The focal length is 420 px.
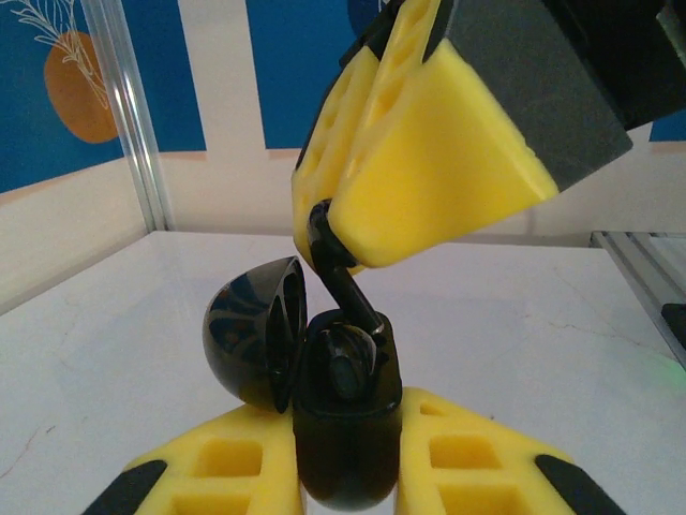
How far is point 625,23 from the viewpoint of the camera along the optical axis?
95 mm

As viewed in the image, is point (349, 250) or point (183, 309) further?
point (183, 309)

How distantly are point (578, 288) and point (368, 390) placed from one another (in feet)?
1.510

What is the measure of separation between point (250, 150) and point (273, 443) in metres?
0.677

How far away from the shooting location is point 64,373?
38.8cm

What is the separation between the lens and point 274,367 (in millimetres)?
72

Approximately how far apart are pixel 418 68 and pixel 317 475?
0.238 feet

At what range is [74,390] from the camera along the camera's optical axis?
14.42 inches

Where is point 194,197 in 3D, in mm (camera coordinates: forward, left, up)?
(759, 269, 106)

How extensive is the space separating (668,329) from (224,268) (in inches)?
19.76

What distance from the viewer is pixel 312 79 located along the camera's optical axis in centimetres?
62.4

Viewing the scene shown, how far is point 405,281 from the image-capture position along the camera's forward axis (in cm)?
50.4

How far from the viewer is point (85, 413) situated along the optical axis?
33.9cm

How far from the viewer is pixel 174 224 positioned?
0.794m

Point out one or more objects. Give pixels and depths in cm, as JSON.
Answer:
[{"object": "black earbud", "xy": [341, 263], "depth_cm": 8.8}, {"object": "open charging case", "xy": [346, 430], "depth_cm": 6.8}]

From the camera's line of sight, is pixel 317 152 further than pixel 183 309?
No

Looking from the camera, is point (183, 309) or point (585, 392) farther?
point (183, 309)

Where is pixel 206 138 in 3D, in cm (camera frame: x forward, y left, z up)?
(70.8, 23.2, 19.9)
